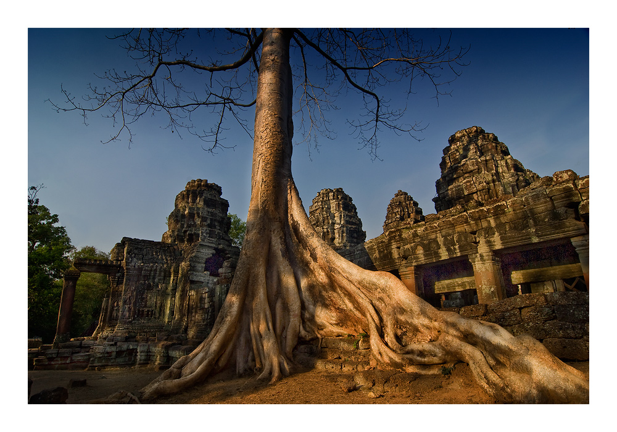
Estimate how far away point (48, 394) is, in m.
2.771
